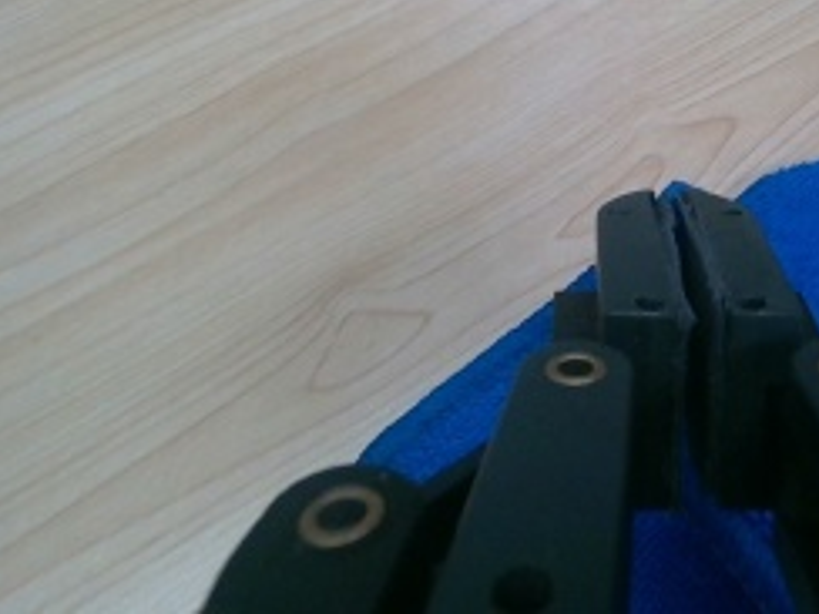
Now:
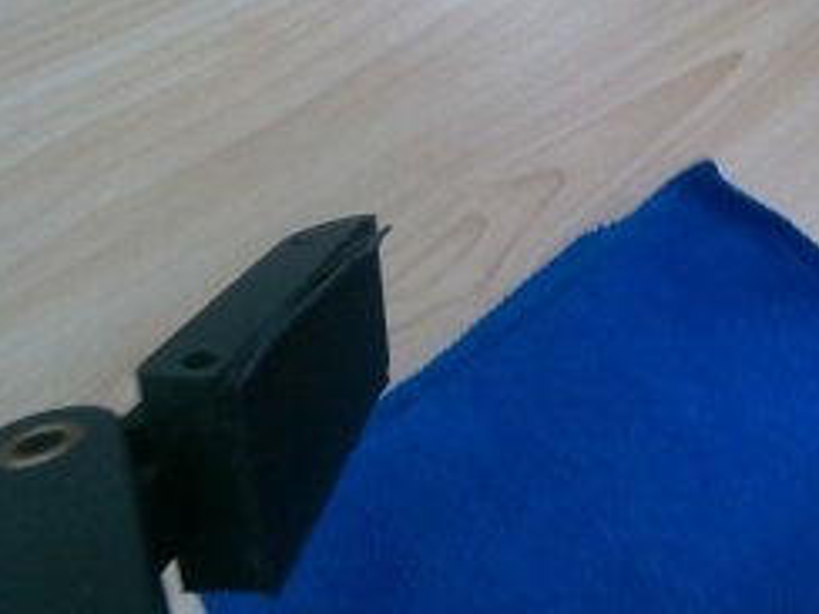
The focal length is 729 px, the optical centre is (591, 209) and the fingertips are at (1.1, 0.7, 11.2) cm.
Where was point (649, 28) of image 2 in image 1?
out of view
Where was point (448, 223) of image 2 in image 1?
[628, 162]
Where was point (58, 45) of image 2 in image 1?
out of view
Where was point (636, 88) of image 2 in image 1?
[799, 40]
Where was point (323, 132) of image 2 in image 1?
[502, 73]
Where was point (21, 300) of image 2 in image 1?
[237, 220]
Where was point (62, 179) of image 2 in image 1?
[262, 110]
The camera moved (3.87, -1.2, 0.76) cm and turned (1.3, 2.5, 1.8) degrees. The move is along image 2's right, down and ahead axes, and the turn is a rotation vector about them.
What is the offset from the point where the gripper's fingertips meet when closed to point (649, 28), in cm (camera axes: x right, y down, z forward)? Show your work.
Match in image 1: out of view, so can't triangulate
Estimated depth ~ 23.0 cm
Right of the camera = (x - centre x) * depth / focal length = (649 - 591) * 23.0 / 729 = 1.8 cm
Down from the camera = (y - centre y) * depth / focal length = (28 - 209) * 23.0 / 729 = -5.7 cm
Offset = (right, down, depth) - fingertips = (1.8, -5.7, 23.0) - (1.1, 0.7, 11.2) = (0.7, -6.4, 11.8) cm
Would the fingertips close on that exact spot? no
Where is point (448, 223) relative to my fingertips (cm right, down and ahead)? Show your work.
Match in image 1: (628, 162)
Lens distortion: small
With the camera's turn undone = (628, 162) rotated by (-1.3, -2.5, -1.8) degrees = (595, 178)
Parallax in x = 595 - 448 = 147 px
Pixels from centre = 595 - 591 = 4 px
Depth = (focal length * move right - pixels from centre * move ahead) / parallax = (729 * 3.87 - 4 * 0.76) / 147 = (2821.23 - 3.04) / 147 = 2818.19 / 147 = 19.2 cm
Right of the camera = (x - centre x) * depth / focal length = (448 - 591) * 19.2 / 729 = -3.8 cm
Down from the camera = (y - centre y) * depth / focal length = (223 - 209) * 19.2 / 729 = 0.4 cm
Offset = (right, down, depth) - fingertips = (-3.8, 0.4, 19.2) - (1.1, 0.7, 11.2) = (-4.9, -0.3, 8.0) cm
Would the fingertips close on that exact spot? no
